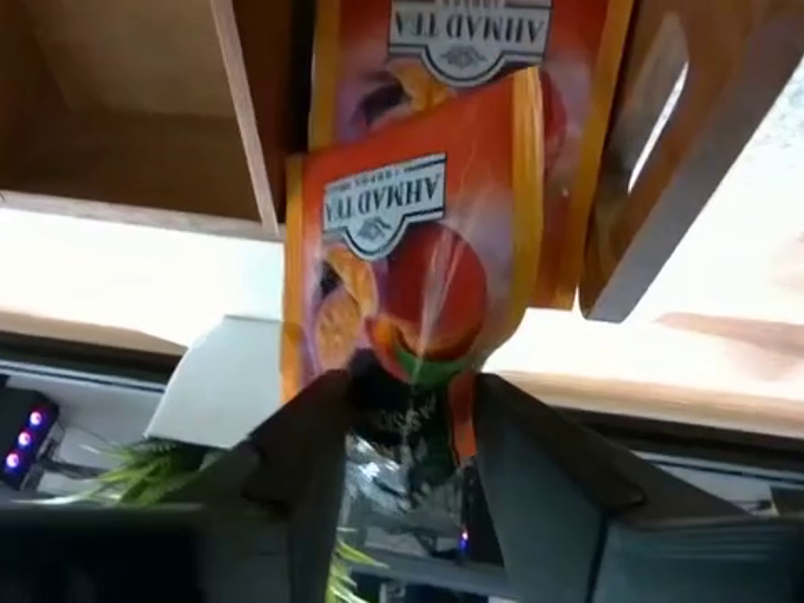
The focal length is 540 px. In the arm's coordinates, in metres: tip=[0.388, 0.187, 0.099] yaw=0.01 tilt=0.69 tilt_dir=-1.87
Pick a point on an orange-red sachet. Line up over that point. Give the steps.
Orange-red sachet: pixel (407, 252)
Where the gripper would land: (420, 400)
Error right in the image ≈ -0.007 m
Error up in the image ≈ 0.025 m
Image right, in the arm's axes = (cos(yaw), sin(yaw)) = (cos(0.01), sin(0.01)) = (1.000, 0.010)
Image up, in the arm's axes = (-sin(yaw), cos(yaw)) = (-0.010, 1.000)
Move = error right × image right + error up × image up = -0.007 × (1.000, 0.010) + 0.025 × (-0.010, 1.000) = (-0.007, 0.025) m
Target = tip + move = (0.388, 0.187) + (-0.007, 0.025) = (0.381, 0.212) m
Distance to move = √((-0.007)² + 0.025²) = 0.026 m
Lined up already (within 0.02 m)? 0.026 ≥ 0.02, so no
